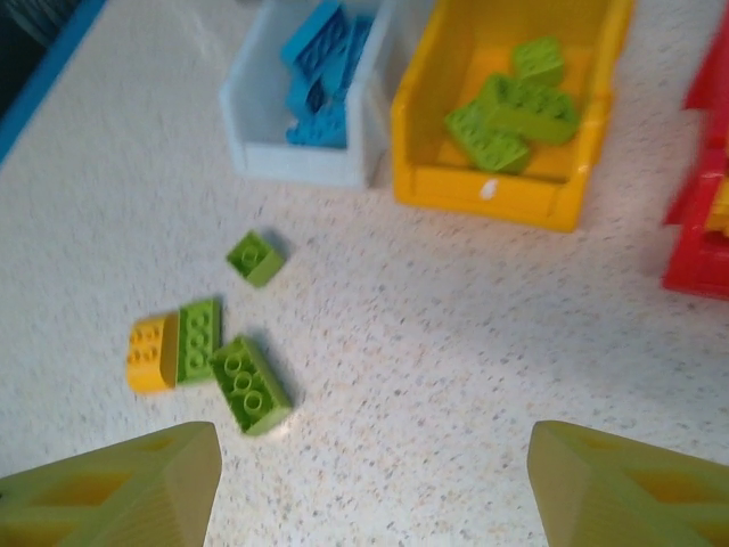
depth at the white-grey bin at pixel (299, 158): 33.6 cm
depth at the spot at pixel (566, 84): 33.2 cm
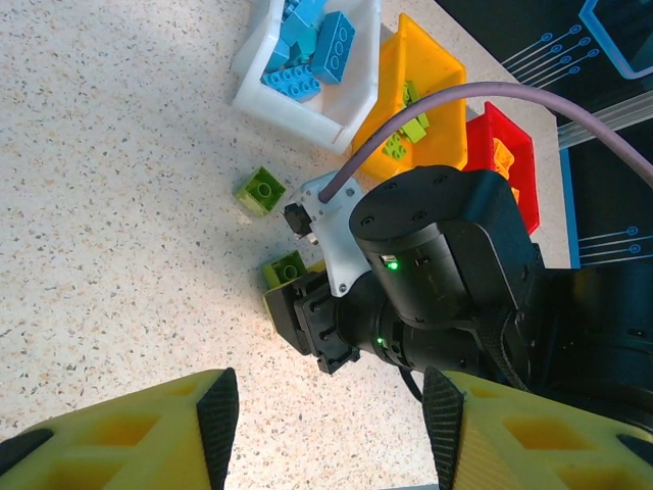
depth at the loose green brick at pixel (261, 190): 35.5 cm
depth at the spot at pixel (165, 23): 34.5 cm
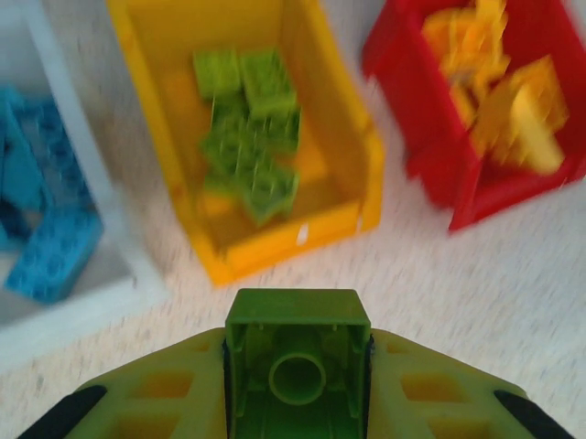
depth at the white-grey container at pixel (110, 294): 20.5 cm
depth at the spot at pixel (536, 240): 29.4 cm
